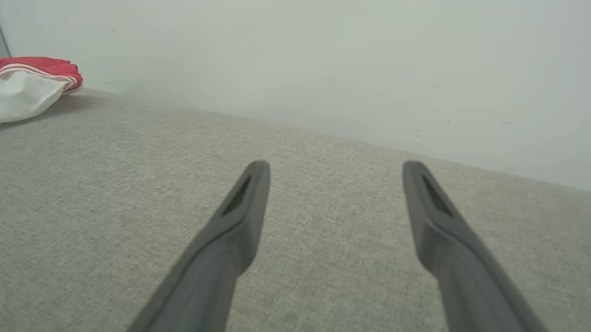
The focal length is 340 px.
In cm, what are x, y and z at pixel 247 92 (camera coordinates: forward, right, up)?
(57.7, -8.0, 12.5)

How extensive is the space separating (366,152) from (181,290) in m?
0.230

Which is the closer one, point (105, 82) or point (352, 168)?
point (352, 168)

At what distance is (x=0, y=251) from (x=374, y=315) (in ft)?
0.621

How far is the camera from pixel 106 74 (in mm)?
736

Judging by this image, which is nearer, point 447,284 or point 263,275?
point 447,284

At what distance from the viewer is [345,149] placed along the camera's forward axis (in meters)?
0.288

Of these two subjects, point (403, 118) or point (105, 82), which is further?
point (105, 82)

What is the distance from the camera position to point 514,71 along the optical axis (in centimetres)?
37.2

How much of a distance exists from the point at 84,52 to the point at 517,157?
83.7 centimetres

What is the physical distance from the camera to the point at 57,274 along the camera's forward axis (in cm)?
16.9

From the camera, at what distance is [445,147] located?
455 mm

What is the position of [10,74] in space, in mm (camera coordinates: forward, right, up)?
(359, -288, 93)

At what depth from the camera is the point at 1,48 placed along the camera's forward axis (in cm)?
85.7

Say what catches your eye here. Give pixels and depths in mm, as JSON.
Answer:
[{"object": "pale wall", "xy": [377, 11], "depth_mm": 418}]

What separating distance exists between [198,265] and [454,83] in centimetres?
42.5

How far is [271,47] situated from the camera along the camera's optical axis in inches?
20.39

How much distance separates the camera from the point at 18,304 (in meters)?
0.155
